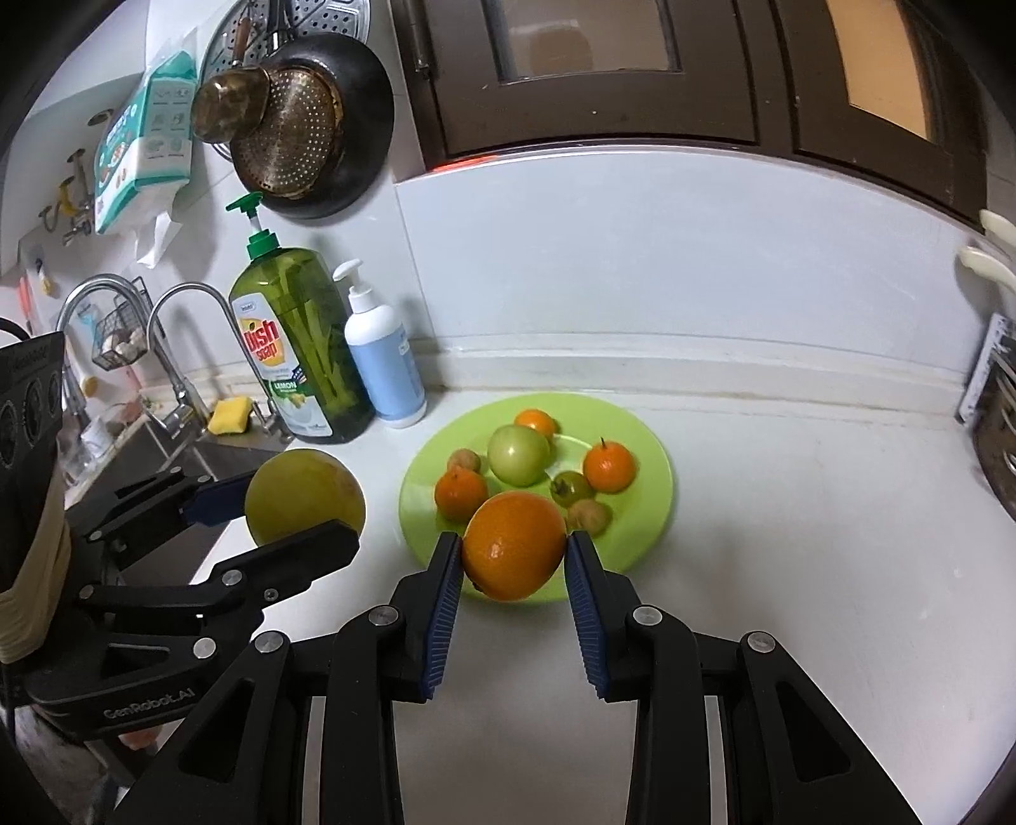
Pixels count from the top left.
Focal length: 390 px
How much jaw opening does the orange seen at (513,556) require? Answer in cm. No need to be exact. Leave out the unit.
3
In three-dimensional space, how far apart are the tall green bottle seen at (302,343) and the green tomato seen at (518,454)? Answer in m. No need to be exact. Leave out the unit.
0.24
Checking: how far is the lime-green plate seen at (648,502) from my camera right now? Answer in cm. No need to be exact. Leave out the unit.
27
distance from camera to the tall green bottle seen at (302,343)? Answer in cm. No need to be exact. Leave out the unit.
34
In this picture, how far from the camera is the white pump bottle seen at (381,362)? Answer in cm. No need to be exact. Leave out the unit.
36
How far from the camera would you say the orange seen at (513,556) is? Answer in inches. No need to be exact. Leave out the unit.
4
